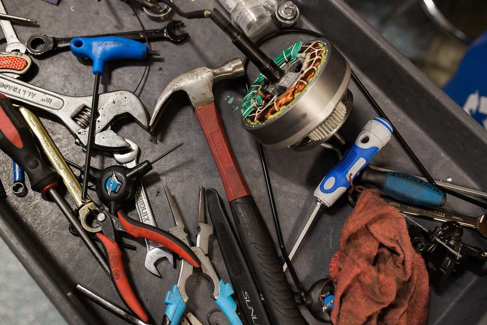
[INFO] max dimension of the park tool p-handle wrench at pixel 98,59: 200mm.
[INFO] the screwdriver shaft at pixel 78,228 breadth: 7mm.
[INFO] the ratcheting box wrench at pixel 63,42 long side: 204mm.
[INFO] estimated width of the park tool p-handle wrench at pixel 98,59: 106mm.
